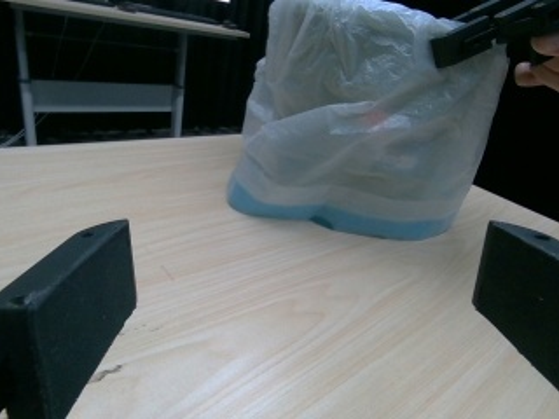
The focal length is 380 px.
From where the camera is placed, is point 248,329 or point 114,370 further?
point 248,329

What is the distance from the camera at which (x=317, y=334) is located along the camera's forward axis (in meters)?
0.261

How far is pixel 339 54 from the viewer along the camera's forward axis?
1.043 feet

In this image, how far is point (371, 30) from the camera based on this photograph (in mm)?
304

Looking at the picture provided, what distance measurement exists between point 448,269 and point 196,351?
258 mm

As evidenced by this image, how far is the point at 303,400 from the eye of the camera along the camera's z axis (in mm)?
213

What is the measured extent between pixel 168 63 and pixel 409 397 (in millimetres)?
2158

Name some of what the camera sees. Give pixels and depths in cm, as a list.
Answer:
- bag (353, 131): 33.8 cm

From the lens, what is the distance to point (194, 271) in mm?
294

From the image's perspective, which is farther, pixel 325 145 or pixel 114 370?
pixel 325 145

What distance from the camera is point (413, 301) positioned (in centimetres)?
31.6

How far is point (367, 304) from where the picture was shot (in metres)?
0.300

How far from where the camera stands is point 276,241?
0.355 m

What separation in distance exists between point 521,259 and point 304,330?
0.195 m

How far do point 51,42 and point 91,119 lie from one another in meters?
0.514

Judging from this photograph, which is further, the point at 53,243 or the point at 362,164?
the point at 362,164

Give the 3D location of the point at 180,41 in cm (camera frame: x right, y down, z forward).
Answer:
(-49.3, -84.2, 187.6)

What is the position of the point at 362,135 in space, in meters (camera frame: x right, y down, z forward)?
(0.073, -0.066, 0.338)
